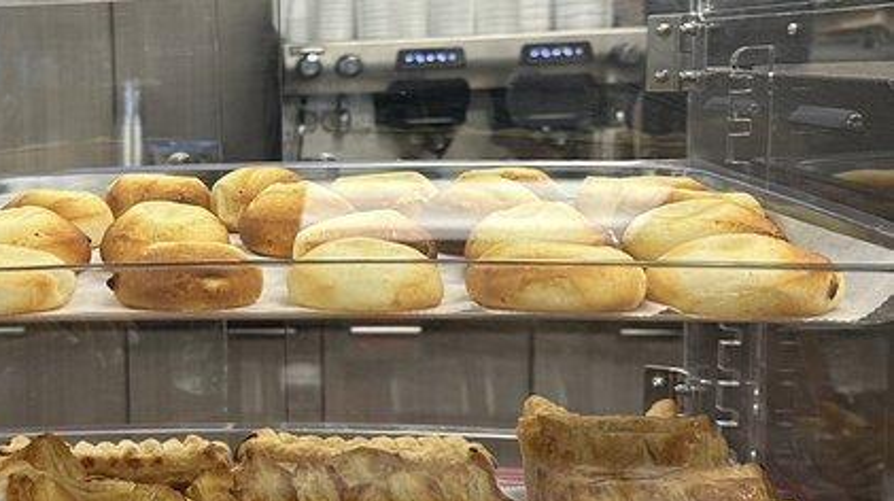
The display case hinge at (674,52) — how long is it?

About 1.6 inches.

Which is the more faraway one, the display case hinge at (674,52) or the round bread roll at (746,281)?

The display case hinge.

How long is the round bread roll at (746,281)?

About 3.6 inches.

